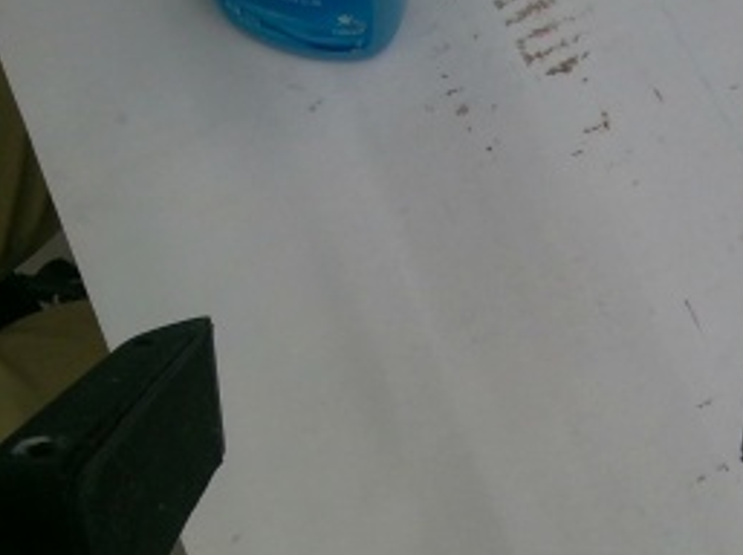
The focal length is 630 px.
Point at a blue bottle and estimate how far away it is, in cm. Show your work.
Position in the image: (319, 10)
Edge pixels: (226, 13), (400, 13)
Size in pixels = 400 - 226 = 174 px
Actual size: about 7.8 cm
Distance from the camera = focal length * actual size / size in pixels = 630 * 7.8 / 174 = 28.2 cm
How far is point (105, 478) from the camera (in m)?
0.065
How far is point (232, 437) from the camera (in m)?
0.264
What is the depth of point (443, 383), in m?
0.273
